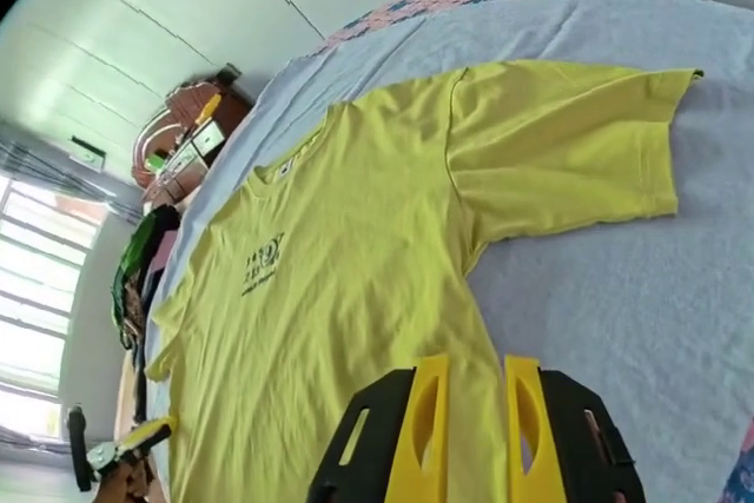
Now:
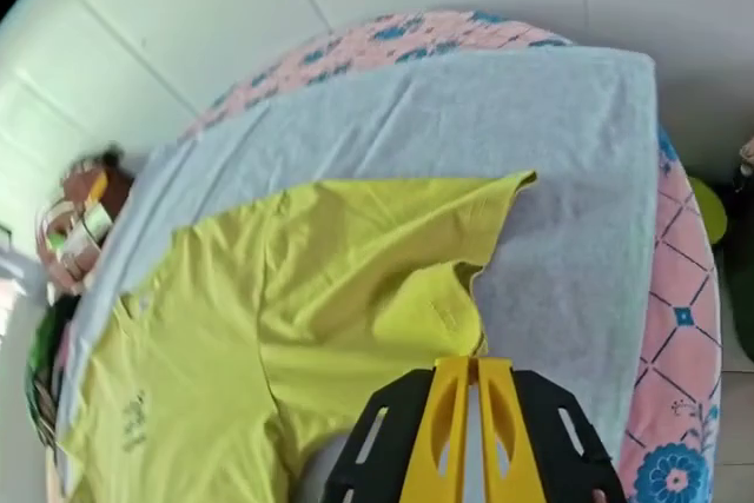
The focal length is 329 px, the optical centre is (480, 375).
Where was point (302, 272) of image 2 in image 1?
[493, 117]
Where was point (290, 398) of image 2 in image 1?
[480, 201]
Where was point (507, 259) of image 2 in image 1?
[685, 124]
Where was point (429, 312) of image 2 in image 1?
[628, 141]
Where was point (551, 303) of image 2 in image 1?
[724, 156]
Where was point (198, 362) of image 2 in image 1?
[361, 192]
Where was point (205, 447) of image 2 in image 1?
[360, 258]
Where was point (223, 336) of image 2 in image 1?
[397, 167]
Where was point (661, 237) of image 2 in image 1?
out of view
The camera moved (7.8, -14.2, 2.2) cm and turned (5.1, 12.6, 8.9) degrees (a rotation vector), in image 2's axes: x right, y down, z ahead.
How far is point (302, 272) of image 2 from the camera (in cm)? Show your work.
In image 1: (493, 117)
Lens distortion: too large to triangulate
Depth by eye ≈ 27.8 cm
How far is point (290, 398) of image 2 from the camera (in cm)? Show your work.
In image 1: (480, 201)
Lens distortion: too large to triangulate
Depth by eye ≈ 24.9 cm
